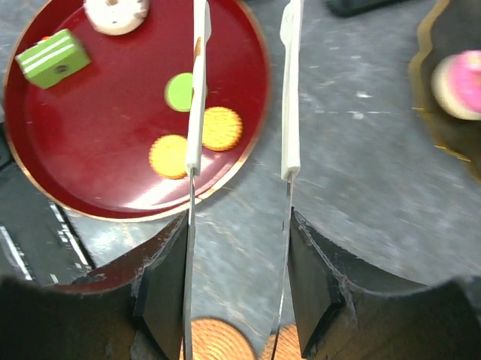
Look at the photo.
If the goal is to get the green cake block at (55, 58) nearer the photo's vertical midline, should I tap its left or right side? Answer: left
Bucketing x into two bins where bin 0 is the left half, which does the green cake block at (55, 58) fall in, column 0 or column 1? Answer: column 0
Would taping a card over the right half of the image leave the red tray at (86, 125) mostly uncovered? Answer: yes
